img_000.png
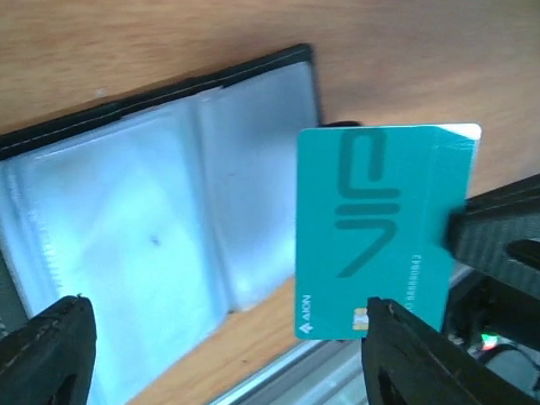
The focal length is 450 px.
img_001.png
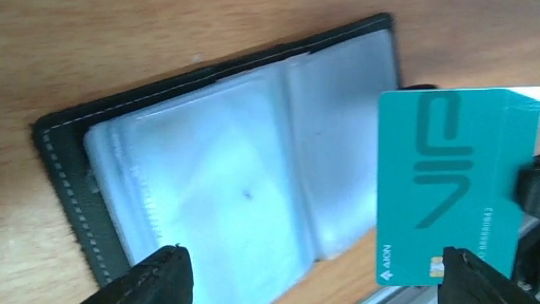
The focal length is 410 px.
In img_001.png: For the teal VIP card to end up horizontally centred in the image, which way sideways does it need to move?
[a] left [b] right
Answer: a
